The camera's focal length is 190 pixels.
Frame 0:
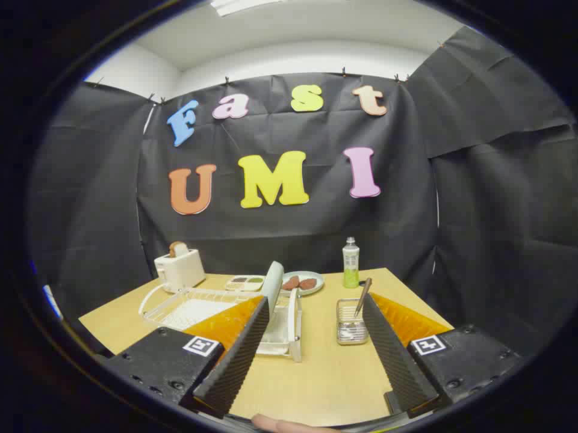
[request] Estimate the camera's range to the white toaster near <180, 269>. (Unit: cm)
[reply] 67.1
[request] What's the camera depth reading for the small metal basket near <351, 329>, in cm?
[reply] 33.1
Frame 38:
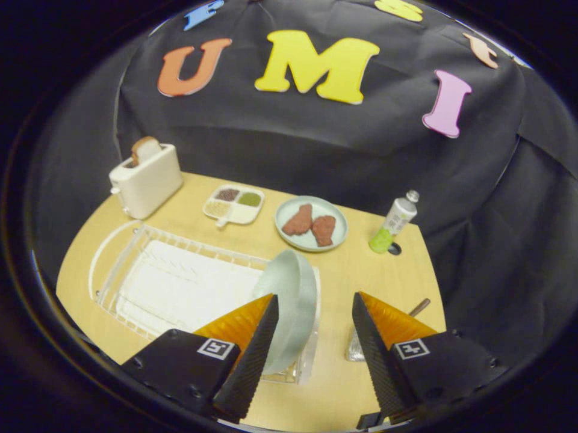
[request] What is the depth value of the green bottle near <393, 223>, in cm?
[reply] 40.1
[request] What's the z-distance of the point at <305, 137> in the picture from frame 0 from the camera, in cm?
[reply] 93.1
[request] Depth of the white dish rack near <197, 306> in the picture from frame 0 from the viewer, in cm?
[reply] 49.8
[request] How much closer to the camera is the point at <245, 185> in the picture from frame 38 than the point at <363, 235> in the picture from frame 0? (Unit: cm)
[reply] 21.4
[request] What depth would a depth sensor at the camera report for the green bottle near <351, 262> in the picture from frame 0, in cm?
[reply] 60.7
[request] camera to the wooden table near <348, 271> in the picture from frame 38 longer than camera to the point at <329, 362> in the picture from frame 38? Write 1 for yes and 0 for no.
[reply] 1
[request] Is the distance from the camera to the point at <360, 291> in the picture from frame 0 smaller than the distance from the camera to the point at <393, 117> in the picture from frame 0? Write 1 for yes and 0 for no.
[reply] 1
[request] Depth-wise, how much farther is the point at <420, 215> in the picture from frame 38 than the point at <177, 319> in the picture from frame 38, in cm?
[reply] 39.5
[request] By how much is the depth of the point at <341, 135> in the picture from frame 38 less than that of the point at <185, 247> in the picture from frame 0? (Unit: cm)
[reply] 22.5
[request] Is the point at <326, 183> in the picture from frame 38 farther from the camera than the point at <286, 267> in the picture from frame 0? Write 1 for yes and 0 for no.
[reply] 0
